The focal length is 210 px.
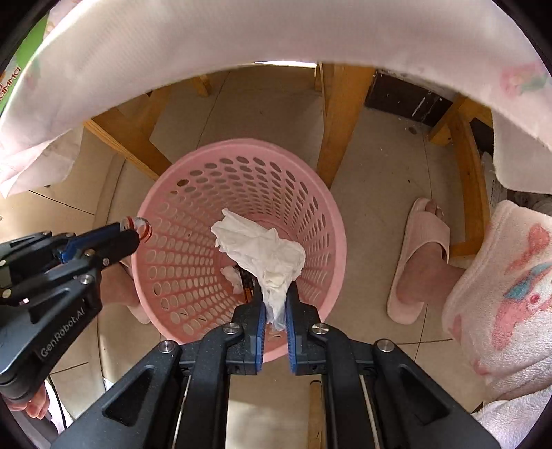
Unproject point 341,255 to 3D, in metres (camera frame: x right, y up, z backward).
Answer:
(0.061, -0.021, -0.190)

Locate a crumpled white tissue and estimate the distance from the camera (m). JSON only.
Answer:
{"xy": [258, 244], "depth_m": 0.120}

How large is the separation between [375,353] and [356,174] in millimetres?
426

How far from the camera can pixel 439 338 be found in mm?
347

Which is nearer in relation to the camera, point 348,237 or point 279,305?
point 279,305

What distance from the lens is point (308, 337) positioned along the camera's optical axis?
0.252ft

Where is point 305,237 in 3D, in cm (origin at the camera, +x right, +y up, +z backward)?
(4.6, -0.8, -32.6)

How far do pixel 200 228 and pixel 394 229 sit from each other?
0.38 metres

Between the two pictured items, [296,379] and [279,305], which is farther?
[296,379]

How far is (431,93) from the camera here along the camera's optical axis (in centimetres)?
32.4

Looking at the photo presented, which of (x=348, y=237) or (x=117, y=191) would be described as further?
(x=117, y=191)

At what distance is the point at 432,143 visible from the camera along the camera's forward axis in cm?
43.0

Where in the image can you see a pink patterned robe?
[499,293]

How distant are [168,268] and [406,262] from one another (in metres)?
0.41

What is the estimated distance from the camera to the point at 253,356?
68mm

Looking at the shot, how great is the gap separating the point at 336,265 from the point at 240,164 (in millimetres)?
167

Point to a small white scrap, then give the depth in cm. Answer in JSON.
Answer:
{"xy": [231, 274], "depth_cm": 39.9}

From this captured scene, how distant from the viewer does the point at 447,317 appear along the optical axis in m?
0.18

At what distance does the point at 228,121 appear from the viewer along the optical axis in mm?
481

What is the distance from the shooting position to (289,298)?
0.10 m
